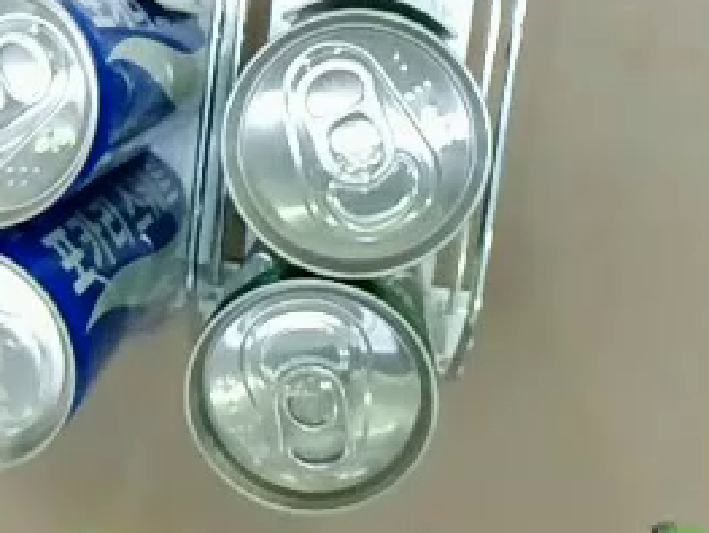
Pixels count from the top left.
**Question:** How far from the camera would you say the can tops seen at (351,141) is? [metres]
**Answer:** 0.18 metres.

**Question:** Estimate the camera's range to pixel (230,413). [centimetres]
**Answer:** 20 centimetres.

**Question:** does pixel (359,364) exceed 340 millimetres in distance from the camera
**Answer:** No.

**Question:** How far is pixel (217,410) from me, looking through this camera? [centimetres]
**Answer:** 20 centimetres.

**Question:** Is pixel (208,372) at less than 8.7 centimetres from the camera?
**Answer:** No.

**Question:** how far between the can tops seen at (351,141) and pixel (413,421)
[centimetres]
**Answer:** 6 centimetres.

